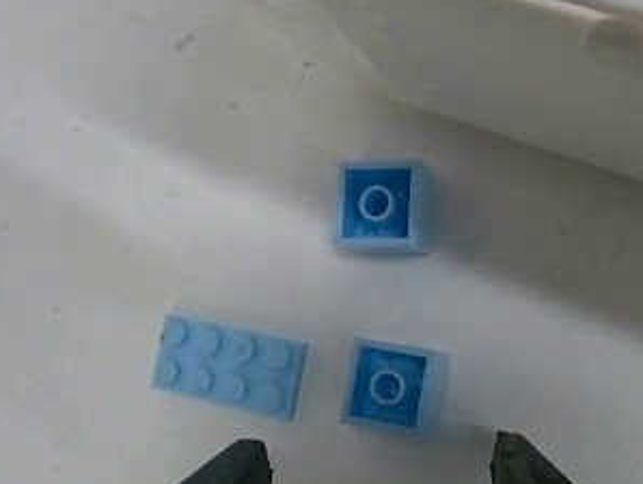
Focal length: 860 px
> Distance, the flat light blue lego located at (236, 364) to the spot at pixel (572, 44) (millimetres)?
108
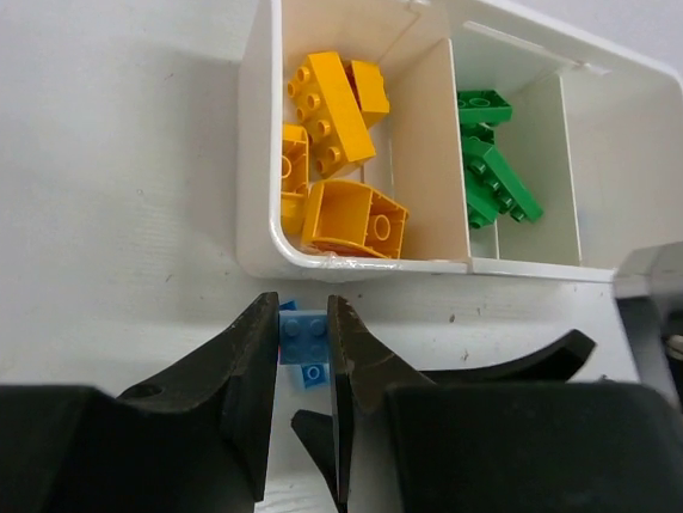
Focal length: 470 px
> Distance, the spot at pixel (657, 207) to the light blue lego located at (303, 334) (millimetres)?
292
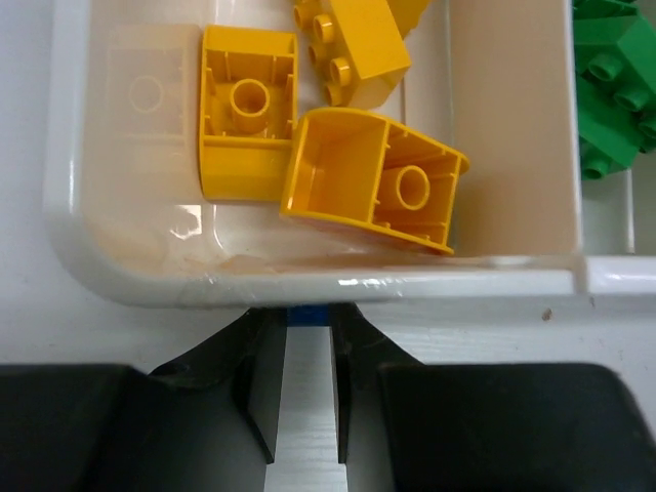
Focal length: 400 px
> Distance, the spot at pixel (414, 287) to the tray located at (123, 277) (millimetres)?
47
